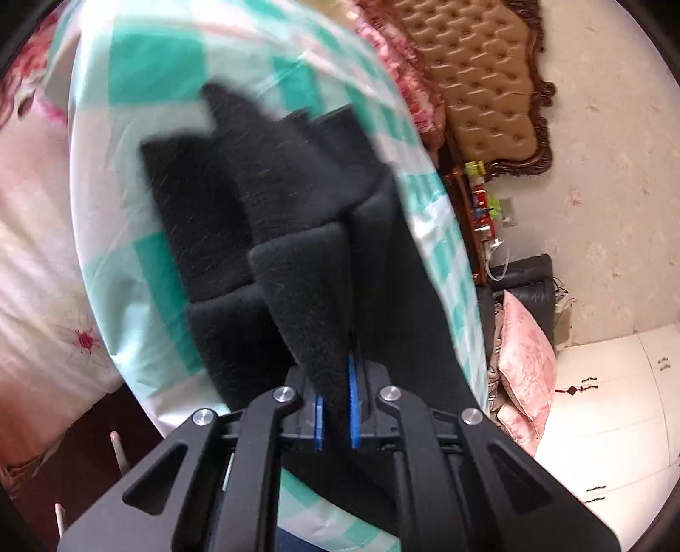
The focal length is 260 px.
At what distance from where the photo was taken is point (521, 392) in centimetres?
80.5

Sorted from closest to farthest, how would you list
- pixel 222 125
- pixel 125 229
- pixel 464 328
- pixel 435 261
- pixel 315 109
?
pixel 125 229 < pixel 222 125 < pixel 315 109 < pixel 435 261 < pixel 464 328

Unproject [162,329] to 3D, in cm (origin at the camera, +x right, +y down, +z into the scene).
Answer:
(-6.3, 1.8, 7.7)

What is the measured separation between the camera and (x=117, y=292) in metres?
0.064

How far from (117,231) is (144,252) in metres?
0.013

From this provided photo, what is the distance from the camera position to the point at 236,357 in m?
0.090

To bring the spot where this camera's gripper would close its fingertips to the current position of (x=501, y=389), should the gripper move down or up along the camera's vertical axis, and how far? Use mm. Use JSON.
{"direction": "down", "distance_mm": 451}

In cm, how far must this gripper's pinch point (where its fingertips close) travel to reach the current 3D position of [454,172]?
107.9

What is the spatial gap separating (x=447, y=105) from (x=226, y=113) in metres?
1.460

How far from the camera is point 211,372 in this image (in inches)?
3.43

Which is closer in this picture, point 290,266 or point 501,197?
point 290,266

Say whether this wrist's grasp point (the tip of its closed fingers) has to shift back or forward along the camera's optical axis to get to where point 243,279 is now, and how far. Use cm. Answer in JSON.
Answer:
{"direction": "back", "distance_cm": 3.5}

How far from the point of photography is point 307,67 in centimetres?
15.5

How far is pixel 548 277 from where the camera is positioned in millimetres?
1150

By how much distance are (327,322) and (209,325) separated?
1.69 inches

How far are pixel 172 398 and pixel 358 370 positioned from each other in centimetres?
7.2

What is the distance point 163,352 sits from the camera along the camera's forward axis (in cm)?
7.7

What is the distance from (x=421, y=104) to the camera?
0.692 m

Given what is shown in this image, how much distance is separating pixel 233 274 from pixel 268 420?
0.055 m

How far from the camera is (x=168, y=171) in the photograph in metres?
0.075

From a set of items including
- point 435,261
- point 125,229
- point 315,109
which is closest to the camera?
point 125,229

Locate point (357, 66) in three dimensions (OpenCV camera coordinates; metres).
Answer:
(0.024, -0.268, 0.248)

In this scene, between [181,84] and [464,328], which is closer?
[181,84]

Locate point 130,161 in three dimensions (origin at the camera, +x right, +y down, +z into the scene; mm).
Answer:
(-74, -42, 64)

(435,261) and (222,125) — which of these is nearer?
(222,125)

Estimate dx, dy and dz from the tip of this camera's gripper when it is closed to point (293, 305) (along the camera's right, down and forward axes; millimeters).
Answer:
(-14, -26, -46)

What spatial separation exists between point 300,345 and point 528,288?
1507 mm
